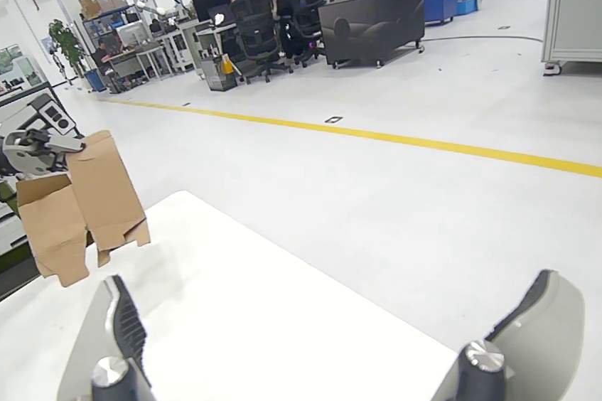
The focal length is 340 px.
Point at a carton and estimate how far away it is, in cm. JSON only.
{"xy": [97, 202], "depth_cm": 50.9}
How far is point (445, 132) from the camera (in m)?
1.997
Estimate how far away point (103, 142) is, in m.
0.530
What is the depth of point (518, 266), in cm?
114.7
